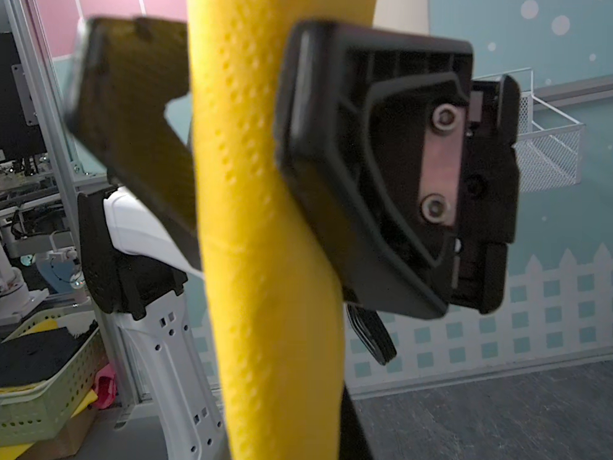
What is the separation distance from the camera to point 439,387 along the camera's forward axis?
75.3cm

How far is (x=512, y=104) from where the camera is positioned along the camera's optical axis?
0.383ft

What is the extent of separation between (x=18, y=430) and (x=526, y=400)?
79.9 centimetres

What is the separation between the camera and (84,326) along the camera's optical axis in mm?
866

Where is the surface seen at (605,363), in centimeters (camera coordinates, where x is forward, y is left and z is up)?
(72.8, -48.6, -19.5)

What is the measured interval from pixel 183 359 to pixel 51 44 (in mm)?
551

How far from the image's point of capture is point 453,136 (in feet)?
0.302

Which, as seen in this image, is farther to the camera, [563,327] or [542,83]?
[563,327]

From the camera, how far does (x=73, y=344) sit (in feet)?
2.597

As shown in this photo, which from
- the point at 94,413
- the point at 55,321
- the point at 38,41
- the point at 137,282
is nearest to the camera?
the point at 137,282

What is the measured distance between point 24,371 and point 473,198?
2.808 feet

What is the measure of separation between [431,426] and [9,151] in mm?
894

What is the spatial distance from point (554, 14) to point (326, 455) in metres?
0.778

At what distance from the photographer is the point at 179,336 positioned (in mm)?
438

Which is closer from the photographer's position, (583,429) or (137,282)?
(137,282)

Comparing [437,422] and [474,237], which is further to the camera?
[437,422]

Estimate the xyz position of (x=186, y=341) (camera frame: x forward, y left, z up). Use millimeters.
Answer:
(449, 126, -104)

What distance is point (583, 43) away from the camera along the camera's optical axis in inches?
25.52

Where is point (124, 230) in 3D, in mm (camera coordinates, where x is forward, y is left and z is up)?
(351, 154, 1)

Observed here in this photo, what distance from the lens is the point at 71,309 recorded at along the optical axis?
0.911 m

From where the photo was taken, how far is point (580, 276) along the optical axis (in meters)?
0.782

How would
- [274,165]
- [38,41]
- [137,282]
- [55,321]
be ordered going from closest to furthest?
[274,165] → [137,282] → [38,41] → [55,321]

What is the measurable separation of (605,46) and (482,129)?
0.735m
